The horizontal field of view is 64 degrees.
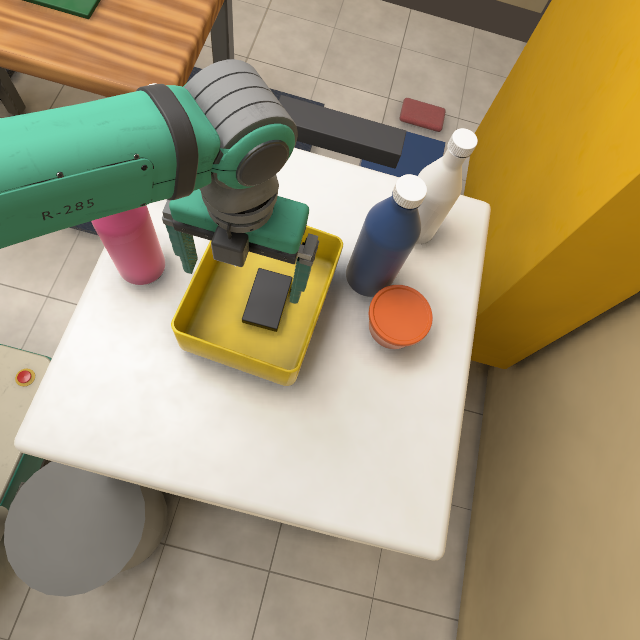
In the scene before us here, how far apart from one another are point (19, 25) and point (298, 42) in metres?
1.394

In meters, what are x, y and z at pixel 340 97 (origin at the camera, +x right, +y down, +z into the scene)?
(0.083, -0.902, 2.071)

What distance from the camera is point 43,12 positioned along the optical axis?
1.010 m

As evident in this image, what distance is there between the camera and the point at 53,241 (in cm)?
169.5

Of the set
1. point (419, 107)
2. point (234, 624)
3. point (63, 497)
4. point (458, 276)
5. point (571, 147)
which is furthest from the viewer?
point (419, 107)

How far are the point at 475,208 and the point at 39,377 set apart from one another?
44.82 inches

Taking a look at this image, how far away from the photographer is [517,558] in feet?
3.999

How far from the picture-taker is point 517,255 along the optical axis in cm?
111.2

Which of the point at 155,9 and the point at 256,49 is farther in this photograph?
the point at 256,49

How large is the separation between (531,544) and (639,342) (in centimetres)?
52.4

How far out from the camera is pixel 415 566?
4.840 ft

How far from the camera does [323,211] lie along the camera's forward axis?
85.5 centimetres

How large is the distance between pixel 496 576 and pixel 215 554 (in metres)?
0.749

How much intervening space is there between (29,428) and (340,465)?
0.419 meters

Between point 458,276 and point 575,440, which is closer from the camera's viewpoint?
point 458,276

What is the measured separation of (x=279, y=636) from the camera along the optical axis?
137.1 cm

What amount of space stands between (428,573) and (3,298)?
1.538 meters

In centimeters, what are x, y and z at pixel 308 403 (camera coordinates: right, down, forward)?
(-1.7, 12.0, 73.5)

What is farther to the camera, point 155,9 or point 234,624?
point 234,624

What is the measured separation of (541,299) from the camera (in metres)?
1.117

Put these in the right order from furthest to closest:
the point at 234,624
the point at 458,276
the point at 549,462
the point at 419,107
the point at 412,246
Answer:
1. the point at 419,107
2. the point at 234,624
3. the point at 549,462
4. the point at 458,276
5. the point at 412,246

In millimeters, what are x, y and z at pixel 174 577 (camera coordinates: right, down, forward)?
(-396, 701, 1390)

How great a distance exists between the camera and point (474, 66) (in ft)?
7.309
